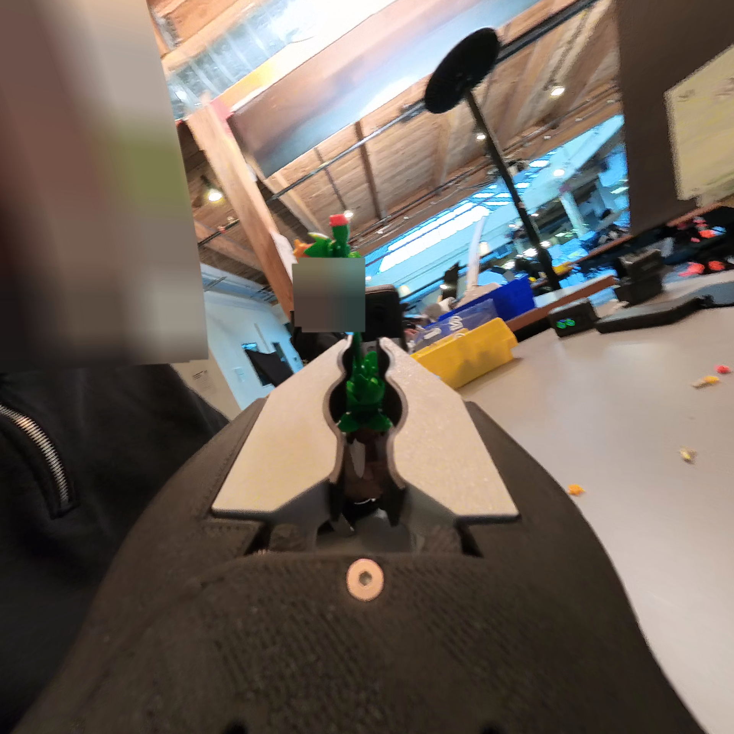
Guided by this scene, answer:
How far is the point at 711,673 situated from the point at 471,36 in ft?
6.725

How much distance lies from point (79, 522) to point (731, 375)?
1.768 ft

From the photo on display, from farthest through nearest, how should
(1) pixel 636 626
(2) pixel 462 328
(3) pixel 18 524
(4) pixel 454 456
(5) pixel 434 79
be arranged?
1. (5) pixel 434 79
2. (2) pixel 462 328
3. (3) pixel 18 524
4. (4) pixel 454 456
5. (1) pixel 636 626

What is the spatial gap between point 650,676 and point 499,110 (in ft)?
21.840

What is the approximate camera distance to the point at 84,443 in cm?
26.3

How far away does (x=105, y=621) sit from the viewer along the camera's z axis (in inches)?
1.90

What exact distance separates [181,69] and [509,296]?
2183 mm

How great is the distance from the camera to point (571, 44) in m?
4.104

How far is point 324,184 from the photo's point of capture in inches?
179.19

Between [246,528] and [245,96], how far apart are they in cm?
299.3

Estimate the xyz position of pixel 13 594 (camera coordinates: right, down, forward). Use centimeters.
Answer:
(-21.0, 13.5, 18.3)

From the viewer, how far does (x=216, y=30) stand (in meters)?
1.641

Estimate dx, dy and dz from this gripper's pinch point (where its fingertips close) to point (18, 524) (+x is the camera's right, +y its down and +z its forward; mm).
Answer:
(-227, 117, 48)

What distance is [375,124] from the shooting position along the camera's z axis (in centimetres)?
377.9

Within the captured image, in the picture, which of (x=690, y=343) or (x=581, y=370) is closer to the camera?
(x=690, y=343)

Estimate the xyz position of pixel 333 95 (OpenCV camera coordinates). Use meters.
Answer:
(-0.237, -1.922, 2.179)

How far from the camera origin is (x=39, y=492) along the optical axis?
0.219 m

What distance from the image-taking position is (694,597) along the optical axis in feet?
0.427

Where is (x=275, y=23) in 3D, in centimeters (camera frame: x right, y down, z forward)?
(-49.7, -187.0, 167.8)

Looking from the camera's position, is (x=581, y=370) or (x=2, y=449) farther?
(x=581, y=370)

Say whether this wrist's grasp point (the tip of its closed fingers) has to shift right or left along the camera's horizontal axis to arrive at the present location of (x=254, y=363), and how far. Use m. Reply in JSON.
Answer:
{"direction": "left", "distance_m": 0.504}

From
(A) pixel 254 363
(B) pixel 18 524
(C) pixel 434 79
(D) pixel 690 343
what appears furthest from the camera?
(C) pixel 434 79

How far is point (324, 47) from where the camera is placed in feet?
6.740

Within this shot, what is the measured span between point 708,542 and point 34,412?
43.9cm

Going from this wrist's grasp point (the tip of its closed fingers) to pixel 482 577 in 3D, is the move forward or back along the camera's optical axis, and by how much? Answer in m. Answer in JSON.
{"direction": "back", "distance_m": 0.102}

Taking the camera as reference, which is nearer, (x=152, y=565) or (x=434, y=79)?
(x=152, y=565)

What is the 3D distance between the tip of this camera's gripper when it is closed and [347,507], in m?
0.290
